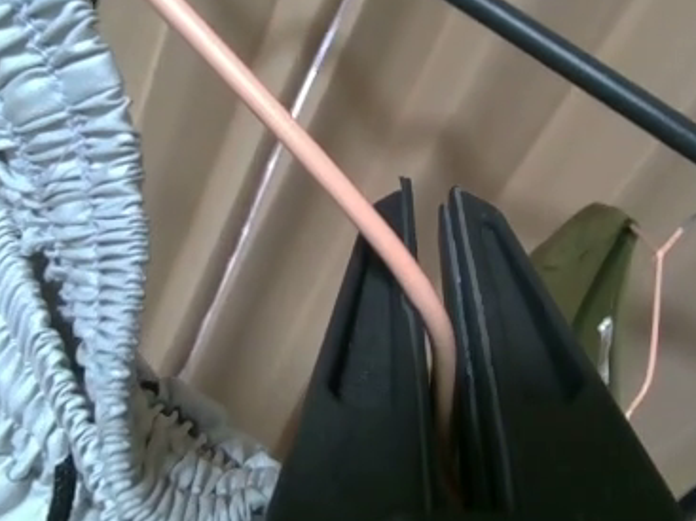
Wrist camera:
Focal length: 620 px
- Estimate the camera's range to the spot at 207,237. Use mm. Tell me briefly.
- In this image, the depth of the spot at 207,237 is roughly 978 millimetres.
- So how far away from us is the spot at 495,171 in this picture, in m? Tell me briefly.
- From where the picture was taken, the spot at 495,171 is about 0.742 metres away.
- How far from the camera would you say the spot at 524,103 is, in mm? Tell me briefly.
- The distance between the lens and the spot at 524,103 is 683 millimetres.
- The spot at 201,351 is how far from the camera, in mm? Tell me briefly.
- The spot at 201,351 has a depth from the camera of 1141 millimetres.
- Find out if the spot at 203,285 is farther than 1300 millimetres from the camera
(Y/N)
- N.
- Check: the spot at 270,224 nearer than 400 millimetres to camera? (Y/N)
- N.
